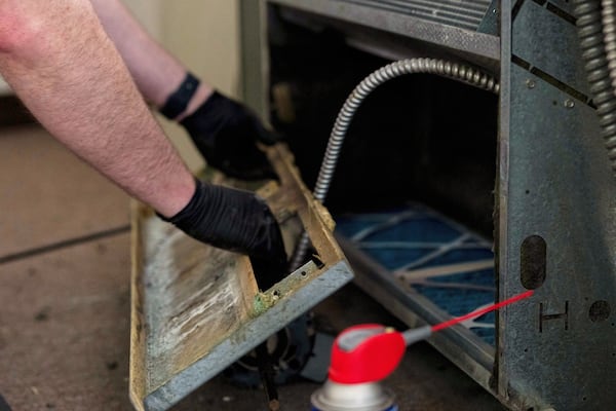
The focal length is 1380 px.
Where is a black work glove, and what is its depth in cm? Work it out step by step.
Location: (236, 228)
Endpoints: (192, 197), (286, 264)
Apparent span = sqrt((286 - 192)^2 + (264 - 197)^2) = 115 px
Actual span: about 16.6 cm
Distance from the camera = focal length * actual span / apparent span = 1380 * 16.6 / 115 = 199.2 cm
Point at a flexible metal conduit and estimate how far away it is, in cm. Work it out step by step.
Location: (359, 98)
Endpoints: (292, 262), (446, 61)
Apparent span = sqrt((446 - 292)^2 + (262 - 61)^2) = 253 px
Actual span: about 36.0 cm
Distance from the camera = focal length * actual span / apparent span = 1380 * 36.0 / 253 = 196.4 cm
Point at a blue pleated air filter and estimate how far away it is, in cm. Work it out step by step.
Location: (428, 258)
Endpoints: (344, 215), (492, 299)
Apparent span = sqrt((492 - 344)^2 + (299 - 215)^2) = 170 px
Actual span: about 31.2 cm
Distance from the camera = focal length * actual span / apparent span = 1380 * 31.2 / 170 = 253.3 cm
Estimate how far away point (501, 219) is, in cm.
174.5
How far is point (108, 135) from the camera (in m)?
1.85
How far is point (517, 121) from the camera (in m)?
1.71
